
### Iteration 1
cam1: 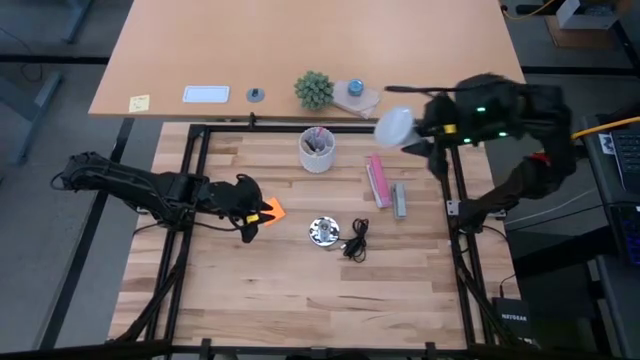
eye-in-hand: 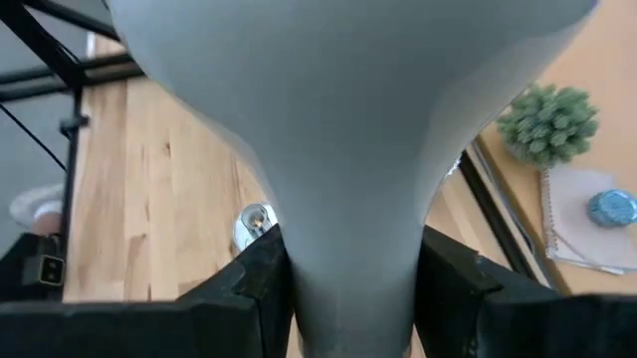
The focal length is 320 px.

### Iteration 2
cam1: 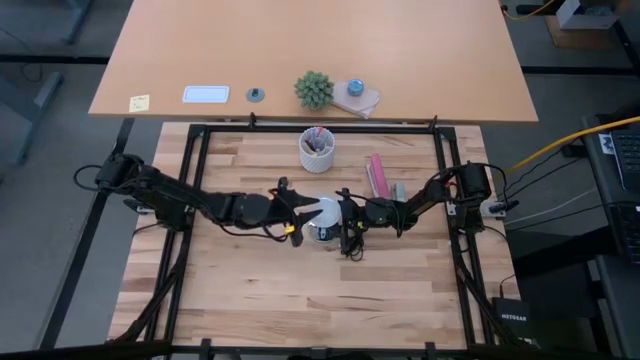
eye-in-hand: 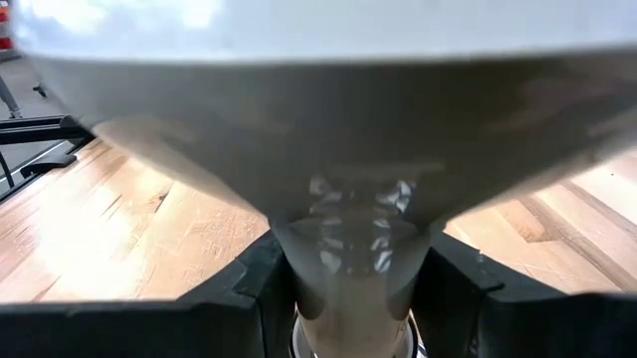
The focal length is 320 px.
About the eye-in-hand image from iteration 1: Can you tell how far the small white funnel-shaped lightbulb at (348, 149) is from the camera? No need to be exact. 0.06 meters
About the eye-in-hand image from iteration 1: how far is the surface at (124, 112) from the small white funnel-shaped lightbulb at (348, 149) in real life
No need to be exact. 0.75 meters
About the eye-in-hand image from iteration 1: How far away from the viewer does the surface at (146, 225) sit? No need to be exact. 0.56 meters
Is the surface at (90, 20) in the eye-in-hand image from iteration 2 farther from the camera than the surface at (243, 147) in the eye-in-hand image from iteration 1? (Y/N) N
